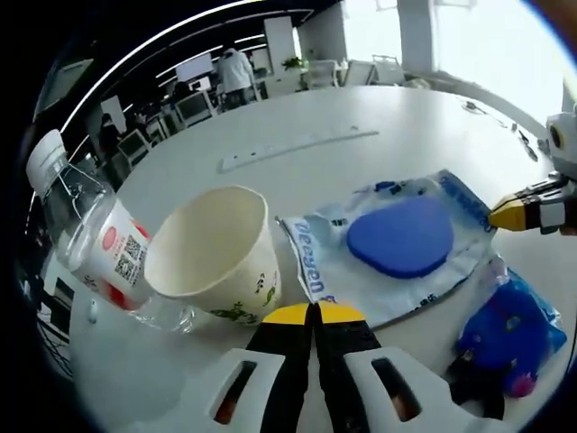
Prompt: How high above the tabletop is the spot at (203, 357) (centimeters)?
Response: 0

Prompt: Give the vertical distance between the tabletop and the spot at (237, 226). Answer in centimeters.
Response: 6

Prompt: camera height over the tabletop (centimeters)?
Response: 14

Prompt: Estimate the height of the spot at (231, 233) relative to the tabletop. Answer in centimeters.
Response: 6

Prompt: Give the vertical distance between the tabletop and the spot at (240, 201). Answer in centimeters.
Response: 8

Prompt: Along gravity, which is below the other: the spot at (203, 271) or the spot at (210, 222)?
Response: spot at (203, 271)

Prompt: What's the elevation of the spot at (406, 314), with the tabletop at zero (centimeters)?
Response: 0

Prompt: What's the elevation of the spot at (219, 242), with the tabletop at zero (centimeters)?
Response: 5

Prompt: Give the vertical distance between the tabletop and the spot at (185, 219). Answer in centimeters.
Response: 7

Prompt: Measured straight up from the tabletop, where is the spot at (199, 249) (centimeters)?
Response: 6

